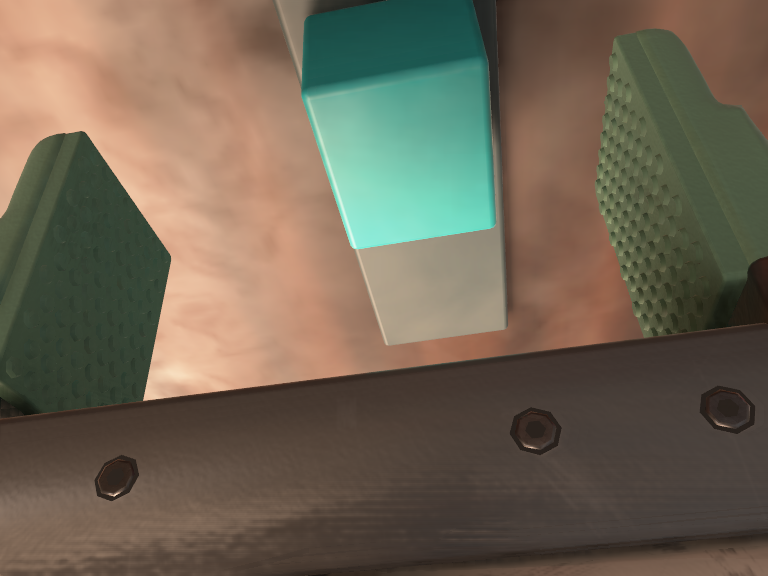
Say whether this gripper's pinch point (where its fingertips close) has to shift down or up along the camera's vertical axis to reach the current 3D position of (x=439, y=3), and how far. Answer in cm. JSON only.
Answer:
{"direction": "up", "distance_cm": 3.6}

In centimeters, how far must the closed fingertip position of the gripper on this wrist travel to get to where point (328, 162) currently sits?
1.7

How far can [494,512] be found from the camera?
0.06 meters

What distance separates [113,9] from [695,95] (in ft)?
0.42

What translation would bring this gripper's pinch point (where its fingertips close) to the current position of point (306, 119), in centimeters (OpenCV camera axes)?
(-1.6, -2.2, 5.1)

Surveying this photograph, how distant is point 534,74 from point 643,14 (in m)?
0.03

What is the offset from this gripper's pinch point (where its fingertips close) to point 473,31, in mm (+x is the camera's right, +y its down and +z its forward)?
(23, -27, 3)

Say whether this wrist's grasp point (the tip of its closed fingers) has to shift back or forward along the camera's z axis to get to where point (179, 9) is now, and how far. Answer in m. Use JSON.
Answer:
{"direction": "forward", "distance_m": 0.024}

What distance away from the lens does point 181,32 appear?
0.518 feet

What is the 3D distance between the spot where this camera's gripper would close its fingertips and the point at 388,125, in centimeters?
1.3

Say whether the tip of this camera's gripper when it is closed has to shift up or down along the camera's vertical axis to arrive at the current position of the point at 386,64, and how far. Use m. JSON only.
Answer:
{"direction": "up", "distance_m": 0.020}

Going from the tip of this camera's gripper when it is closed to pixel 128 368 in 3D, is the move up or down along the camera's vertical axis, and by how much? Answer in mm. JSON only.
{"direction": "down", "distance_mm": 40}

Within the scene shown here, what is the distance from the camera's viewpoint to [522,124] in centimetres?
18.6

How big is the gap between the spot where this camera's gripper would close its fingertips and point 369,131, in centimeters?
1.2

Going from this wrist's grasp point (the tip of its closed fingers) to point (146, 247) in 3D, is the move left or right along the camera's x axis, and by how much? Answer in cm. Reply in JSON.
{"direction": "left", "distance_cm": 4.5}

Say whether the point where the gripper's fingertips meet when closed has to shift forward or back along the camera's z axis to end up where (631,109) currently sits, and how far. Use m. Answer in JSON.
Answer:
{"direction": "back", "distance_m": 0.024}

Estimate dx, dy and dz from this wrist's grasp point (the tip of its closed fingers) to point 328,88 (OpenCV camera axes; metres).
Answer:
(-0.006, -0.015, 0.000)

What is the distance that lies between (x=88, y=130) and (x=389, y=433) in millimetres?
152

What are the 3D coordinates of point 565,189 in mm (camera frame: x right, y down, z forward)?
(58, -32, 207)

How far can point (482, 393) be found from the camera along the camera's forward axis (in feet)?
0.22
